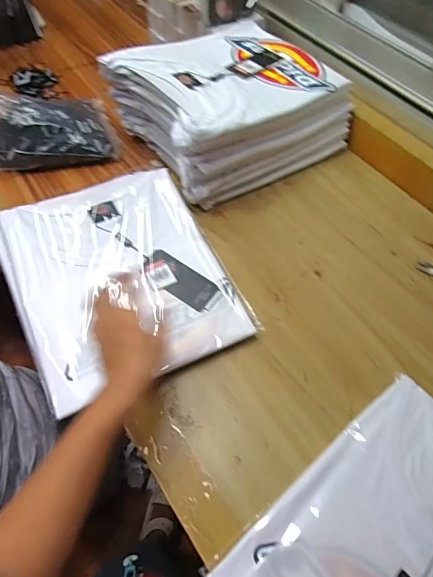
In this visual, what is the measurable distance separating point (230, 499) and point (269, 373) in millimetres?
152

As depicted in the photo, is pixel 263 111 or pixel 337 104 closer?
pixel 263 111

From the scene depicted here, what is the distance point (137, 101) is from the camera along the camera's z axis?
63.2 centimetres

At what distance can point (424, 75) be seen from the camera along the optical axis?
633 mm

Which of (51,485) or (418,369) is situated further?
(418,369)

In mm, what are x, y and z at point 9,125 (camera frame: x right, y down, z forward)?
(-343, -271, 639)

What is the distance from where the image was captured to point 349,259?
23.51 inches

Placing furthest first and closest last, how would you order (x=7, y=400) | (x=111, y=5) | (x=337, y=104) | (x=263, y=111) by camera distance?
1. (x=111, y=5)
2. (x=7, y=400)
3. (x=337, y=104)
4. (x=263, y=111)

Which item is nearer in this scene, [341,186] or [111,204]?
[111,204]

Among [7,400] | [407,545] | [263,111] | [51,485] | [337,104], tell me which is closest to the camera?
[51,485]

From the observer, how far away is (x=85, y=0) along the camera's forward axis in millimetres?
1057

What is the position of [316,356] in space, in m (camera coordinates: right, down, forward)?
(0.136, 0.093, 0.507)

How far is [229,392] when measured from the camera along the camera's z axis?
0.469 m

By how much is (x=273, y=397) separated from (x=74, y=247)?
1.130ft

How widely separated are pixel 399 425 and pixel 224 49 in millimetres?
677

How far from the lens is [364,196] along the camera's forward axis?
0.670m

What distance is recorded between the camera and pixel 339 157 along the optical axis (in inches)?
28.24

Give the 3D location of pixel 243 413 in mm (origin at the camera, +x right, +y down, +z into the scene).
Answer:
(33, 153, 458)

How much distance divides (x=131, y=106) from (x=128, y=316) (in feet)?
1.441

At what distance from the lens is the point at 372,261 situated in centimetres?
59.7

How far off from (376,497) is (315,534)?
78 millimetres

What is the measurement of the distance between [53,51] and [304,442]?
101.6 cm

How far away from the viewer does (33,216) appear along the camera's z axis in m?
0.562
